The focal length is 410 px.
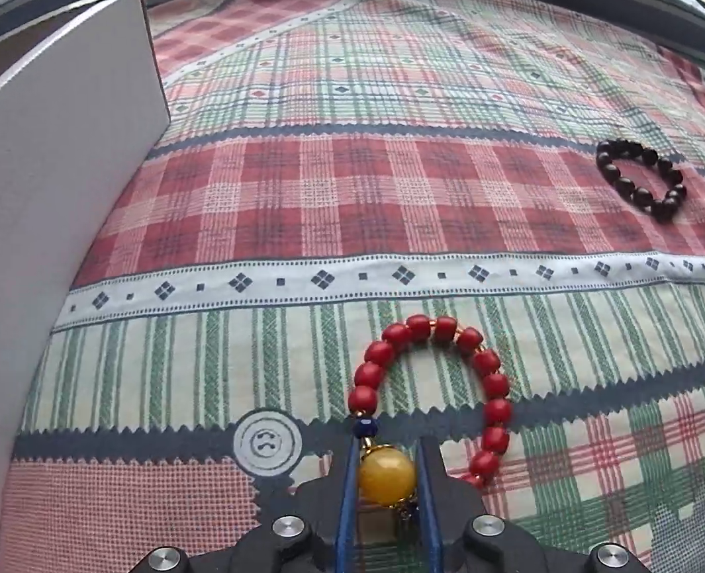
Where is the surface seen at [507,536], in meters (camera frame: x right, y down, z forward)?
(0.029, 0.047, 0.064)

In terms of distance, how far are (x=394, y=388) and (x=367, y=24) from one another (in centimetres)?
33.8

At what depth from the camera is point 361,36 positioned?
306 millimetres

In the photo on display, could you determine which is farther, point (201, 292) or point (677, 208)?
point (677, 208)

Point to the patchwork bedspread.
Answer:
(453, 104)

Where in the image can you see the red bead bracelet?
(431, 396)

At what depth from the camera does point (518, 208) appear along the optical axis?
7.58 inches

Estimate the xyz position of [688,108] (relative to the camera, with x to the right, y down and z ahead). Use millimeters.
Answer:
(377, -228, 321)

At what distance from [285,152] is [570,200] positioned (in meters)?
0.156

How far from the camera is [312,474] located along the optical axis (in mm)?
122

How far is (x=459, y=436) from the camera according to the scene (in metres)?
0.130

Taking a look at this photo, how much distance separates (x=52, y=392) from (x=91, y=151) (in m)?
0.112

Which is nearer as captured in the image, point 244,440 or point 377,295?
point 244,440

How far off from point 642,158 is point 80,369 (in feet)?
1.164

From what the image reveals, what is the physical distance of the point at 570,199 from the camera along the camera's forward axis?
200 mm

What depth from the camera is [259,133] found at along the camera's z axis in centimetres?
21.8

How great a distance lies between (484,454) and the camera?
12.3cm

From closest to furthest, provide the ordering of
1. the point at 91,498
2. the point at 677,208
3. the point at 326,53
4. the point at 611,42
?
the point at 91,498 < the point at 677,208 < the point at 326,53 < the point at 611,42

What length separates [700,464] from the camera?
11.6 centimetres
